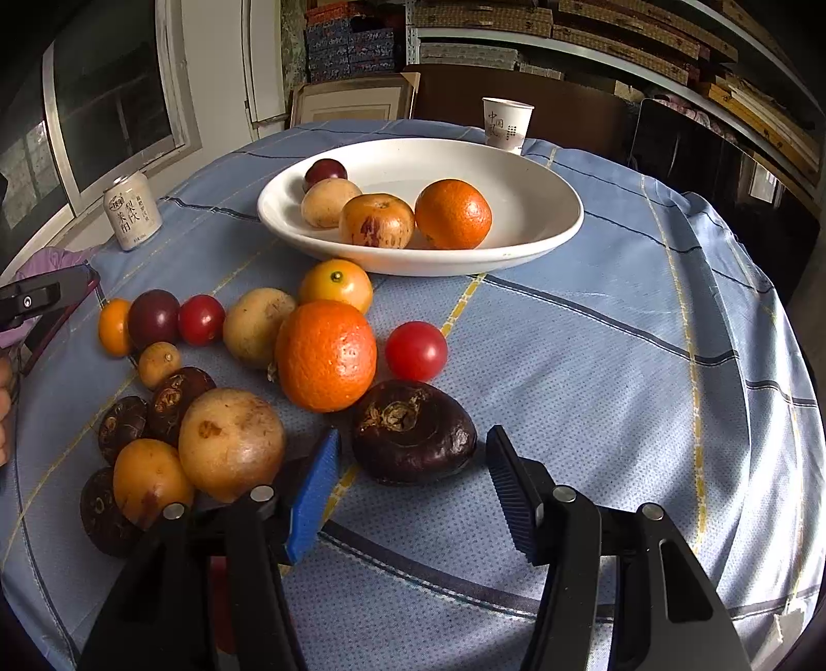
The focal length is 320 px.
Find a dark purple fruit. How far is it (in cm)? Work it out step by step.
Location: (414, 434)
Opposite edges: (352, 432), (475, 432)
Size in pixels = 475 − 352 = 123 px
Physical size ≈ 4.6 cm
Distance = focal length × physical size / size in pixels = 320 × 4.6 / 123 = 12.0 cm
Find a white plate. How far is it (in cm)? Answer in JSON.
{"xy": [537, 210], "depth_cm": 23.6}
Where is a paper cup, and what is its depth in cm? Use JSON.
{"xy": [506, 117], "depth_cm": 32.7}
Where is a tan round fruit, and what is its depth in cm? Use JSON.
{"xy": [231, 443], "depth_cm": 9.2}
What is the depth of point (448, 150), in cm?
30.2
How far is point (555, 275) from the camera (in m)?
0.199
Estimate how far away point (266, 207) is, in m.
0.194
